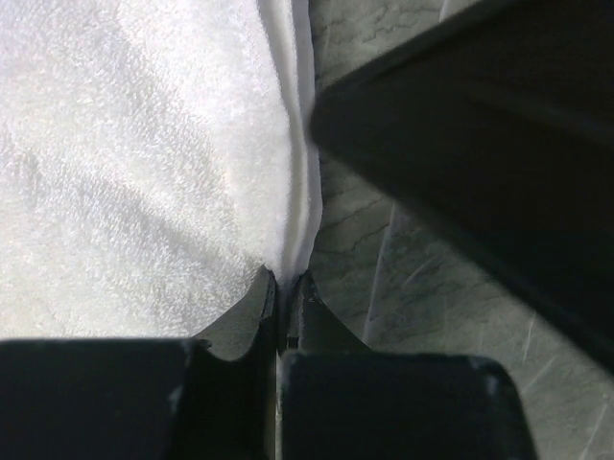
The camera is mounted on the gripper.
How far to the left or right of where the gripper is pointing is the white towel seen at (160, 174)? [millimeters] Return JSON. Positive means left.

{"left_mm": 52}

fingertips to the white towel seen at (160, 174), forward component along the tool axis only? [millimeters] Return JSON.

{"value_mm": 30}

